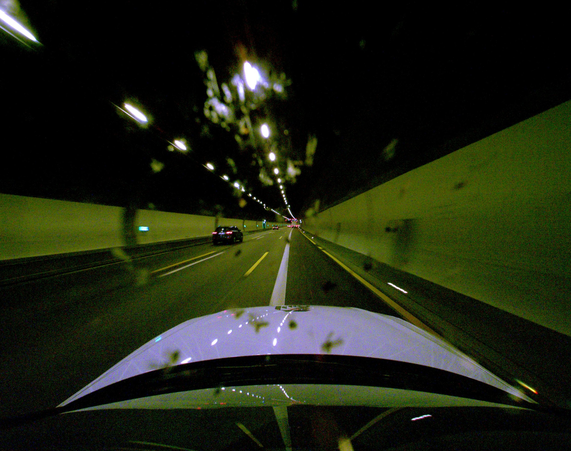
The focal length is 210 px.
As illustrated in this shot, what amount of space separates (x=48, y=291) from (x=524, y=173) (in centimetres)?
1003

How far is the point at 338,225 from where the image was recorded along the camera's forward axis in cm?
1680

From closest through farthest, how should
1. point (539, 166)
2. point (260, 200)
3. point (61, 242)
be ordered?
1. point (539, 166)
2. point (61, 242)
3. point (260, 200)

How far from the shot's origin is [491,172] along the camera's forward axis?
12.8 feet

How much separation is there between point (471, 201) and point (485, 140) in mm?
1168

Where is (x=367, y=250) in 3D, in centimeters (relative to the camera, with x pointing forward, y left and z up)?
(971, -357, -119)

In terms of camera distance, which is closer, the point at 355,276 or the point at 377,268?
the point at 355,276

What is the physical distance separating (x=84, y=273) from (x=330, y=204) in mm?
16057

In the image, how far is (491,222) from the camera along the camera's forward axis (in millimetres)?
3951

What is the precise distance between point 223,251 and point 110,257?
5.33 metres

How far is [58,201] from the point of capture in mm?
11772

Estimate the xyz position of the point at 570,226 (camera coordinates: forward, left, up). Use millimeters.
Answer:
(2848, -3739, -24)

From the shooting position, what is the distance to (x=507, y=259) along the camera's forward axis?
141 inches

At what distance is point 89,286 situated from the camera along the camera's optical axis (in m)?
5.68

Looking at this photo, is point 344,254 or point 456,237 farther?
point 344,254

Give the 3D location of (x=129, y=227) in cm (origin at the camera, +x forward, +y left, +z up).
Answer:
(1718, 1287, -25)

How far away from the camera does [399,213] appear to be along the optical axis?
288 inches

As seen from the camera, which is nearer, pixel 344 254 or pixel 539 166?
pixel 539 166

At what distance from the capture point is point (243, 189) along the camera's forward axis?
3493cm

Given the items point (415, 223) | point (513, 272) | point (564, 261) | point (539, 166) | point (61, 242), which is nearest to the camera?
point (564, 261)

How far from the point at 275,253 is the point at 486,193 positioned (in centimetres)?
913

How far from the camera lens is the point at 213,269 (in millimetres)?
7602

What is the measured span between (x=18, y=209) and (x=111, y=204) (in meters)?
4.98
